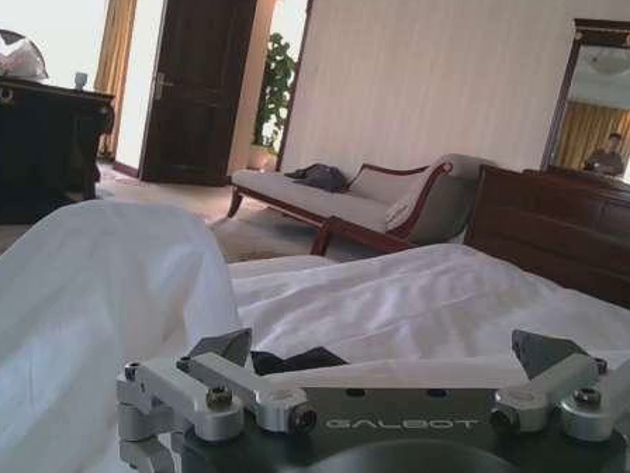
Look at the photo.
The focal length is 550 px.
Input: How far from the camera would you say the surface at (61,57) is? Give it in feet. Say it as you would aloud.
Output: Seventeen feet.
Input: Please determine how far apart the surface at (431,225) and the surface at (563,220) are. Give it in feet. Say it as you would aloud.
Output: Three feet.
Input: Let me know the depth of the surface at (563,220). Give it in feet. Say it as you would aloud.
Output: Ten feet.
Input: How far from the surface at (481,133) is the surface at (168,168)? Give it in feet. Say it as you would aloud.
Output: Nine feet.
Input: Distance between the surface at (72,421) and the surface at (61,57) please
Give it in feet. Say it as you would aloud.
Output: Eighteen feet.
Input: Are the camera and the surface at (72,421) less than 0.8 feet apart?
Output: No.
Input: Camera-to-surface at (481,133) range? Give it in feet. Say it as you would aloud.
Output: Twelve feet.
